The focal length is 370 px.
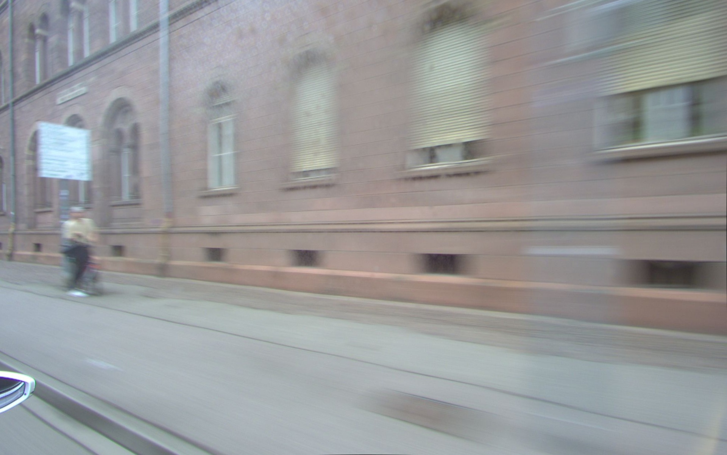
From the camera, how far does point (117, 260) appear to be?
40.7ft

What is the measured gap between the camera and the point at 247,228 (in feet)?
29.8

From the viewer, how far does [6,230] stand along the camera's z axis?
729 inches

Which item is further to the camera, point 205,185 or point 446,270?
point 205,185

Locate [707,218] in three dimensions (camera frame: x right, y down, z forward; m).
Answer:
(4.35, -0.20, 4.70)

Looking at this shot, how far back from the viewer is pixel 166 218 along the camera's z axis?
11.2 m

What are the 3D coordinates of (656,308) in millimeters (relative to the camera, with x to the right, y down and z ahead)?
(3792, 916, 4815)

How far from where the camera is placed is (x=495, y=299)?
5896 mm

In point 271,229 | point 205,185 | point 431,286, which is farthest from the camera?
point 205,185

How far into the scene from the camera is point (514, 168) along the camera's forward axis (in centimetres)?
594

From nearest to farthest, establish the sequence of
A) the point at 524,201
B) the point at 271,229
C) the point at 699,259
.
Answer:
the point at 699,259 < the point at 524,201 < the point at 271,229

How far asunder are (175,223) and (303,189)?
199 inches

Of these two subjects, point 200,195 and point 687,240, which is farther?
point 200,195

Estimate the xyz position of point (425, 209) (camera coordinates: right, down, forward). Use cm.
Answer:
(111, -44, 675)

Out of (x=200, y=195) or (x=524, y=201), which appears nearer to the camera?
(x=524, y=201)

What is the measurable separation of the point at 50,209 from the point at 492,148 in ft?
62.7

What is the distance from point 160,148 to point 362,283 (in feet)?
26.7

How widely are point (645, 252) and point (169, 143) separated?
1159 centimetres

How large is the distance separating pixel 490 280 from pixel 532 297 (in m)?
0.69

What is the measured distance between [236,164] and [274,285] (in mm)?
3208

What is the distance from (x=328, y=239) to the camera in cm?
777

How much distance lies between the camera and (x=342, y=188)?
772 cm

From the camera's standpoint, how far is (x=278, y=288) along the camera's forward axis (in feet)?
27.3
